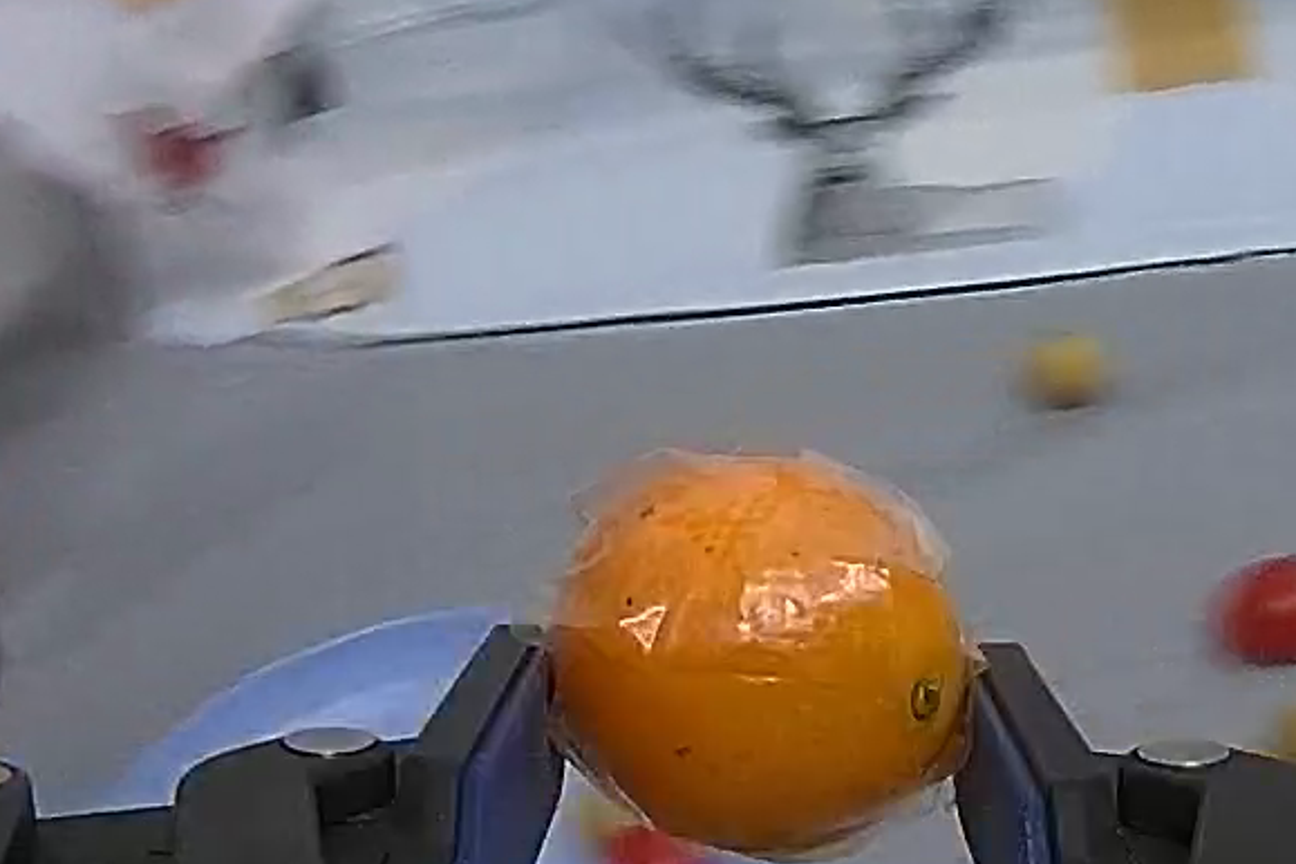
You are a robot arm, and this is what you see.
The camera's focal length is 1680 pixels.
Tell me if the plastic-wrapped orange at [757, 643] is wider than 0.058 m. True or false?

False

